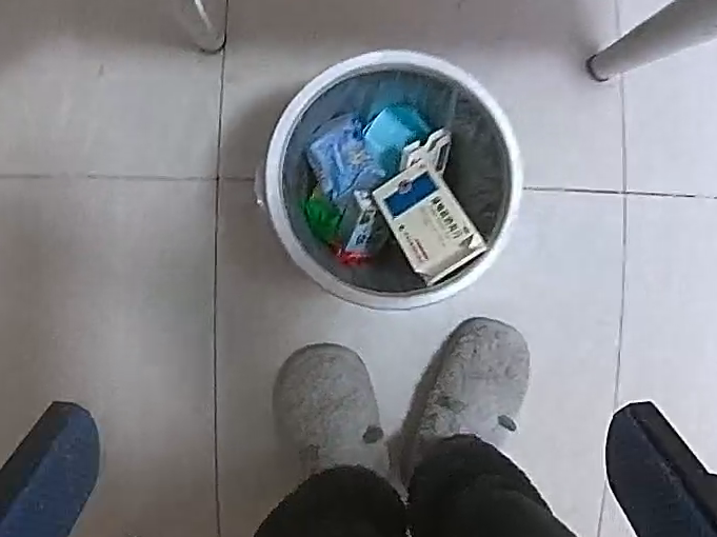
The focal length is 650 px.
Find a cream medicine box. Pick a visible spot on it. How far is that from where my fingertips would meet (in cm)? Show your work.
Where the fingertips would meet: at (348, 392), depth ≈ 13.1 cm
Cream medicine box: at (434, 232), depth ≈ 63.9 cm
Ahead = object depth - fingertip depth = 63.9 - 13.1 = 50.8 cm
Right of the fingertips ≈ 8.4 cm
Down from the fingertips ≈ -2.6 cm
Distance = sqrt(ahead^2 + right^2 + down^2) = sqrt(50.8^2 + 8.4^2 + (-2.6)^2) = 51.6 cm
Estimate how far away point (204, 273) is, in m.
0.848
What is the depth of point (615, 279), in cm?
89.6
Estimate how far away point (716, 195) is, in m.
0.914
